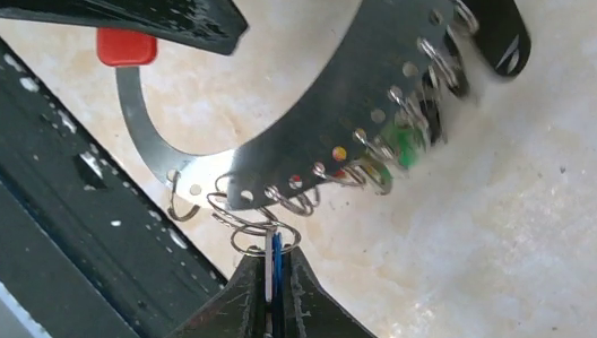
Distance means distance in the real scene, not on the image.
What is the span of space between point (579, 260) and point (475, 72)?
0.305 feet

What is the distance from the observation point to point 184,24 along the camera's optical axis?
0.129 meters

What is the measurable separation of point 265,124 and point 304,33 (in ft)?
0.156

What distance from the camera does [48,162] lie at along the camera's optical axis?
0.930ft

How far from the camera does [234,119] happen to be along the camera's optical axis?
0.248 metres

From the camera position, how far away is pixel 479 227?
0.221 meters

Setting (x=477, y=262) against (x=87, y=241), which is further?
(x=87, y=241)

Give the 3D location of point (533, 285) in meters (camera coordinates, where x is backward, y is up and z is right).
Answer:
(-0.218, -0.052, 0.105)

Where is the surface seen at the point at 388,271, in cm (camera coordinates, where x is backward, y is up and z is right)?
(-23.6, -5.0, 4.3)

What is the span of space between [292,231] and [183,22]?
140 mm

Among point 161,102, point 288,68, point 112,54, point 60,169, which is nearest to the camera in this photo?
point 112,54

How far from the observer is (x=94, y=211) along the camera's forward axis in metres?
0.279

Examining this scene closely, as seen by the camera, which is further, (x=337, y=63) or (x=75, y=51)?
(x=75, y=51)

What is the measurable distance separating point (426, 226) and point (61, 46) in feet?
0.717

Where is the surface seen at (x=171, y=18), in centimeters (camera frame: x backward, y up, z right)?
(-12.8, 3.9, -3.3)

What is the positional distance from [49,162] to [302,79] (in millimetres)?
160

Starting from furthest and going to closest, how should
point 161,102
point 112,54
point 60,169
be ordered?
point 60,169 → point 161,102 → point 112,54

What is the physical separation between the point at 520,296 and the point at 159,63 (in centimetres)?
20.9

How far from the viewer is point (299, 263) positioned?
0.401 ft

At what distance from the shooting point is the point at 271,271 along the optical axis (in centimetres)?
11.9

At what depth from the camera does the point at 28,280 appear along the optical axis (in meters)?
0.296

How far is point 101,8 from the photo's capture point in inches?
5.01

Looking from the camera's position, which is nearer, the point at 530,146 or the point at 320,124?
the point at 320,124
